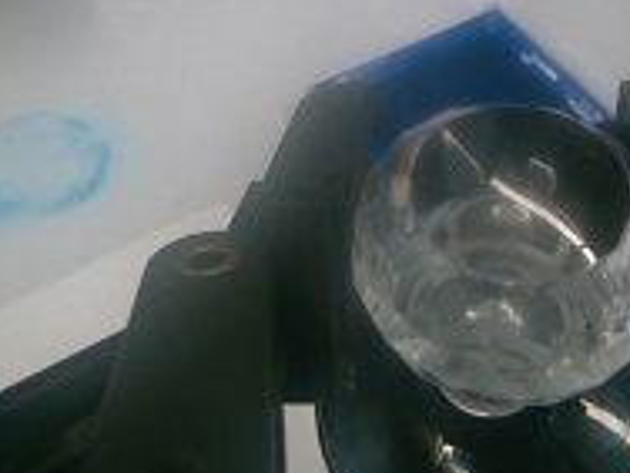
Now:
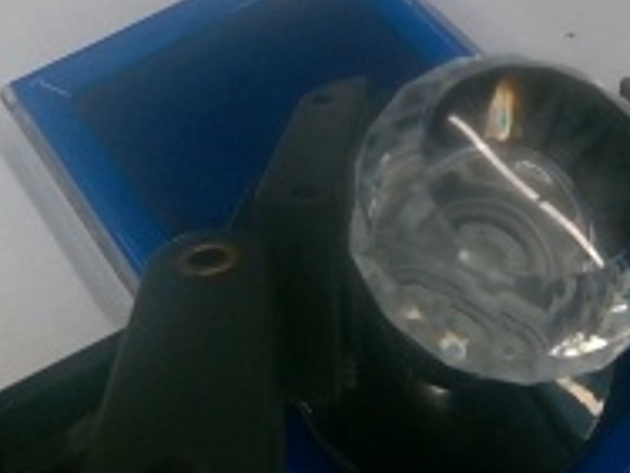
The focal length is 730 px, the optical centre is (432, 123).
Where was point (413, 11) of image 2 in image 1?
[546, 64]
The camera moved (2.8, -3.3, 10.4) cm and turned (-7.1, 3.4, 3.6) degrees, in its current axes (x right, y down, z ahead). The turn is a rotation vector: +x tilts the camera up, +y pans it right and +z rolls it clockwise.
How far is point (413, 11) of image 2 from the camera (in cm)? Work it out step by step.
Same point in image 1: (546, 64)
Lens distortion: small
With the camera's turn undone = (546, 64) rotated by (7.1, -3.4, -3.6) degrees = (497, -33)
Shift in x = 497 - 413 = 84 px
Pixels from centre = 497 - 432 = 65 px
Depth = (focal length * move right - pixels from centre * move ahead) / shift = (730 * 2.8 - 65 * 10.4) / 84 = (2044 - 676) / 84 = 1368 / 84 = 16.3 cm
